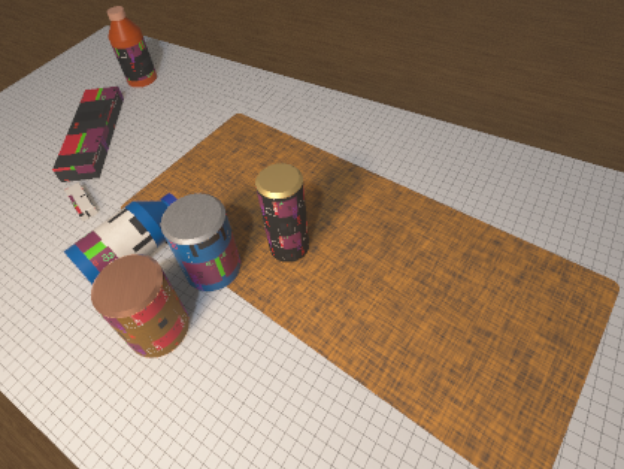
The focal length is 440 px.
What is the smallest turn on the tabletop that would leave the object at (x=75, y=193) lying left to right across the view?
About 51°
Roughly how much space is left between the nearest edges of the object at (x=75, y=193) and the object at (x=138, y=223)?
About 76 millimeters
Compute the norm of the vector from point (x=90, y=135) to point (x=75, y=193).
About 121 millimeters
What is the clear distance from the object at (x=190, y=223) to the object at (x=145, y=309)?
About 26 millimeters
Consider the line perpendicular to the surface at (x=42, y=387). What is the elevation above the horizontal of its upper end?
About 90°
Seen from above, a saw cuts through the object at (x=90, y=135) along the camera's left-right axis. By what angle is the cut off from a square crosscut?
About 2°
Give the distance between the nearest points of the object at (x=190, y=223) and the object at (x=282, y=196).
About 40 millimeters
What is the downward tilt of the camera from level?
About 54°
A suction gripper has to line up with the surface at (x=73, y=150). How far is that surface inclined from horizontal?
About 0°
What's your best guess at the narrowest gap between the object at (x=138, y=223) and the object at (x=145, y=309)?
About 45 millimeters
